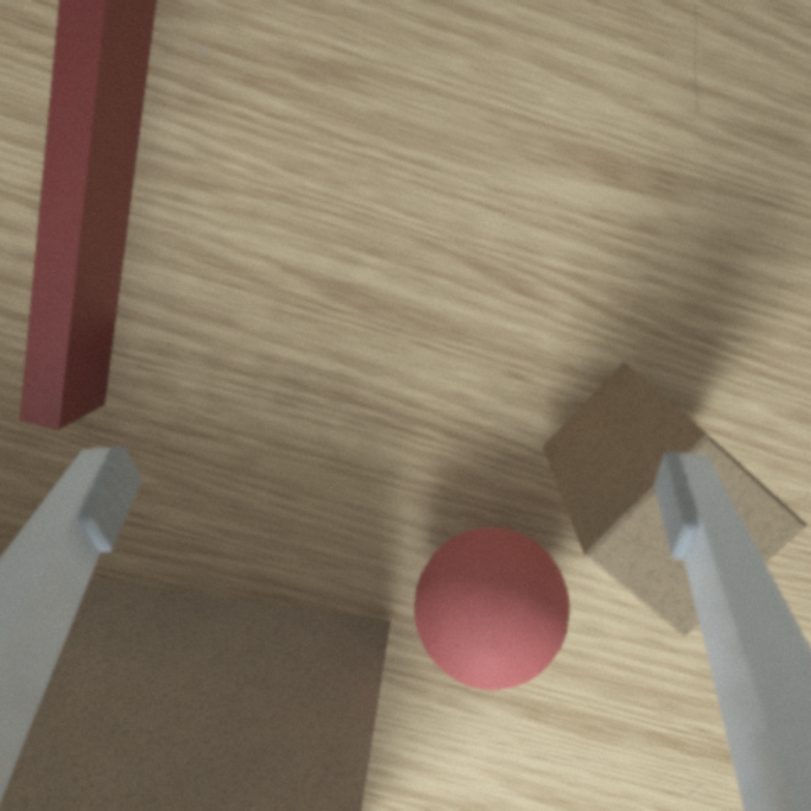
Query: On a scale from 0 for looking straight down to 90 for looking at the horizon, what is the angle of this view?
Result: 16°
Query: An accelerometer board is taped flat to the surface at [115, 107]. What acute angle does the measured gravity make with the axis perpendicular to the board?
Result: 90°
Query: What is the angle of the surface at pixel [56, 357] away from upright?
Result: 89°
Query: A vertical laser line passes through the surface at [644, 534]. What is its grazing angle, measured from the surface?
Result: 90°
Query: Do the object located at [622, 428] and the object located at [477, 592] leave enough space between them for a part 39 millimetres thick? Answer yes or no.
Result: No
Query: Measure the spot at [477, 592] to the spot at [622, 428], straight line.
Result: 54 millimetres
